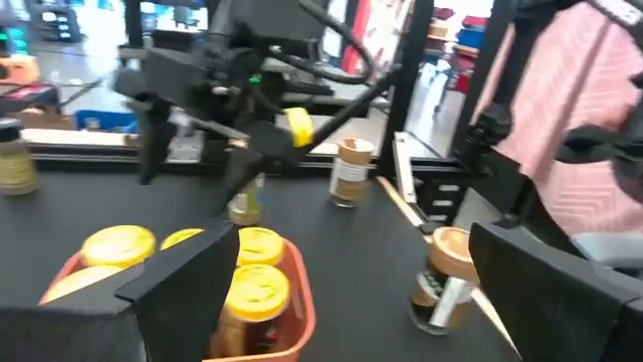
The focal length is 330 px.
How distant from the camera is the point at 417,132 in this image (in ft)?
12.237

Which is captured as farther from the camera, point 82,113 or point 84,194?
point 82,113

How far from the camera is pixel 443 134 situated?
3.736 metres

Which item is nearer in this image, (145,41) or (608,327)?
(608,327)

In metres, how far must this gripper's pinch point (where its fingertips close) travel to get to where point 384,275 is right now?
0.361

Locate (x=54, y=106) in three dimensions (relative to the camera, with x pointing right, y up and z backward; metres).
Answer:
(-1.805, 0.525, -2.156)

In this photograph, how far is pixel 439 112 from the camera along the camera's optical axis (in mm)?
4311

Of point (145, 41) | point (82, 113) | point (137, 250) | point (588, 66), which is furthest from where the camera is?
point (82, 113)

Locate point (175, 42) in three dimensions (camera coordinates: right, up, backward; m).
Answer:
(-0.408, 0.388, -0.885)

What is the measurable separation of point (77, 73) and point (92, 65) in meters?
0.401

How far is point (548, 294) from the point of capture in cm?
7.4

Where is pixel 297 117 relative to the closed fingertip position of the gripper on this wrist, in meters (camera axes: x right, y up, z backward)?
(-0.034, 0.081, -0.192)

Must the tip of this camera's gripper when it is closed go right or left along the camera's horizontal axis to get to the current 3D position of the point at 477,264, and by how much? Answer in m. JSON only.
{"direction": "right", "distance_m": 0.038}

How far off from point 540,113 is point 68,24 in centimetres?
529.0

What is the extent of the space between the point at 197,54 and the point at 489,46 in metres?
2.543

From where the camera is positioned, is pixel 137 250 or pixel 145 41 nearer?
pixel 137 250

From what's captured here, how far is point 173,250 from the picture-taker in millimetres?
83

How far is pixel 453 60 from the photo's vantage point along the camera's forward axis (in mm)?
4343

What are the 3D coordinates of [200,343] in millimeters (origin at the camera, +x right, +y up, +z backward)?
(-32, -40, -82)

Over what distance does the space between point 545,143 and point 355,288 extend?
2046mm

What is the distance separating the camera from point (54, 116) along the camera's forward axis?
189.4 cm

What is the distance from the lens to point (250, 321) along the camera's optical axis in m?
0.238

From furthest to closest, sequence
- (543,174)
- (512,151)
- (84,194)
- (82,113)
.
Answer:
(82,113)
(512,151)
(543,174)
(84,194)

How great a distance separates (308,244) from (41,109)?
7.827 feet

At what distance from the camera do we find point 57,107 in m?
2.195

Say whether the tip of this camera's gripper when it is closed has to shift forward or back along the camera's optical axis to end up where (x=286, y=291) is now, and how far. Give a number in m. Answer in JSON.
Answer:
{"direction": "forward", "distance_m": 0.143}
